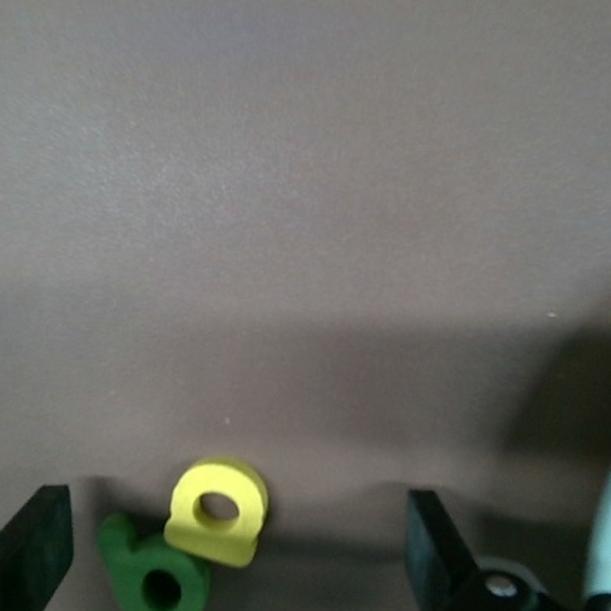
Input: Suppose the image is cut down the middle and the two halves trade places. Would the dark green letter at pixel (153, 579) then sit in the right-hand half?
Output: yes
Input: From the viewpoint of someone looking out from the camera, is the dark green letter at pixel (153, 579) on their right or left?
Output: left
